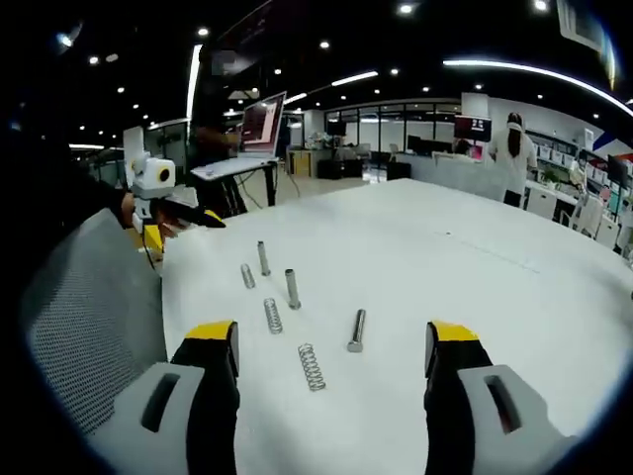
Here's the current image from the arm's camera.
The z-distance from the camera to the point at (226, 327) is 12.4 cm.
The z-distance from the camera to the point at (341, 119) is 481.1 cm.
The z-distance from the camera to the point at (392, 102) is 425.8 cm.
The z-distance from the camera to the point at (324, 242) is 44.0 cm.
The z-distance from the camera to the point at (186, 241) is 46.0 cm.
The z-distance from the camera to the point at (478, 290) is 26.5 cm.
